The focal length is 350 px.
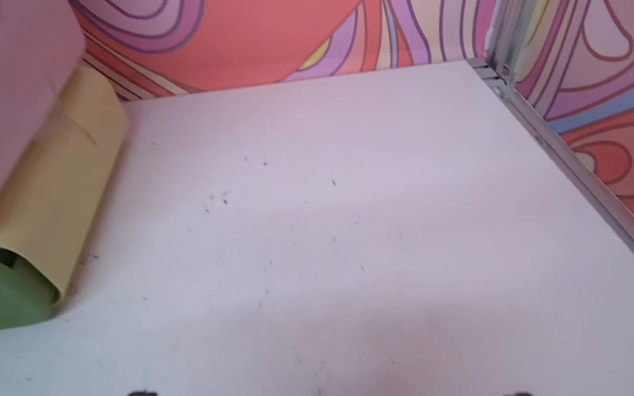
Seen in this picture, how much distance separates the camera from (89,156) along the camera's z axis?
0.989 feet

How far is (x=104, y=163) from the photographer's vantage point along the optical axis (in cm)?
32.4

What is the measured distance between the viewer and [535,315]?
0.22 meters

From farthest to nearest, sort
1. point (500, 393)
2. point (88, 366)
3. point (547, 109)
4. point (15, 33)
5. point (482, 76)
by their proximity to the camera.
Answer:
point (482, 76)
point (547, 109)
point (15, 33)
point (88, 366)
point (500, 393)

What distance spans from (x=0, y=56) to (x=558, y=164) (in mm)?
439

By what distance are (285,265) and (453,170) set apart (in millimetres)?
177

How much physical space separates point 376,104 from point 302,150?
11.2 centimetres

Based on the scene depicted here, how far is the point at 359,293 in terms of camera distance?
0.798 ft

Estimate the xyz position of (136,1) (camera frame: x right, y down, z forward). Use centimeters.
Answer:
(-20.1, -20.5, 42.1)

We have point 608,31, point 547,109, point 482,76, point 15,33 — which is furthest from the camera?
point 482,76

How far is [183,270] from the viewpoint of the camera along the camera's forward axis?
0.27 m

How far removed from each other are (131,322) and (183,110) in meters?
0.25

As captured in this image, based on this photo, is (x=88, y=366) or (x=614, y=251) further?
(x=614, y=251)

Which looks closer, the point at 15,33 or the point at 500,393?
the point at 500,393

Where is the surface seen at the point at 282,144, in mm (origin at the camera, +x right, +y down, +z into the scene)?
(-34, -50, 366)

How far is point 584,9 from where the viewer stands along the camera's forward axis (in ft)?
1.12

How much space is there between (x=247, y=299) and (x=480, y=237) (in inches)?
7.11

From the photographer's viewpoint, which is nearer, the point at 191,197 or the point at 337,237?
the point at 337,237

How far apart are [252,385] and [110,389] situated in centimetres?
8.3

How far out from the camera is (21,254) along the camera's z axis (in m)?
0.22

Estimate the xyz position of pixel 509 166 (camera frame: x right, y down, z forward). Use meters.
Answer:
(0.182, -0.027, 0.323)

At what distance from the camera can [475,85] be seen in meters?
0.43

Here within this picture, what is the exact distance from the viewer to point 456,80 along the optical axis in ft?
1.42
